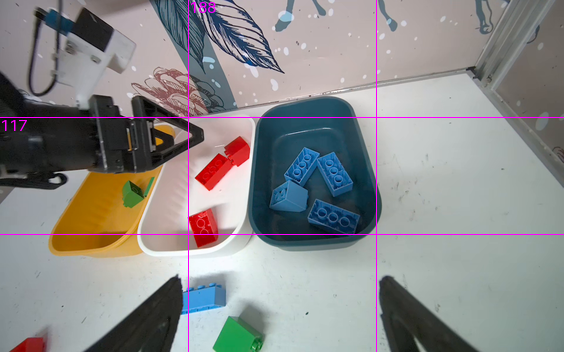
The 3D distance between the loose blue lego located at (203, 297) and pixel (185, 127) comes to 8 in.
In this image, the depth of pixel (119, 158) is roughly 7 in.
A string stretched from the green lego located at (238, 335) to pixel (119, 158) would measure 8 in.
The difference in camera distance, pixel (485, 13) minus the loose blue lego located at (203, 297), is 4 in.
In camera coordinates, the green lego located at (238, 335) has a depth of 9 in.
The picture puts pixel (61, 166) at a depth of 7 in.
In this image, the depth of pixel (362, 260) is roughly 10 in.
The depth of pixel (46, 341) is 11 in.
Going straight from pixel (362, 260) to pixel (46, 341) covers 18 in.
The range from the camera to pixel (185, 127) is 9 in.
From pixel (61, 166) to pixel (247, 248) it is 9 in.
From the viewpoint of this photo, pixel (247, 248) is 12 in away.
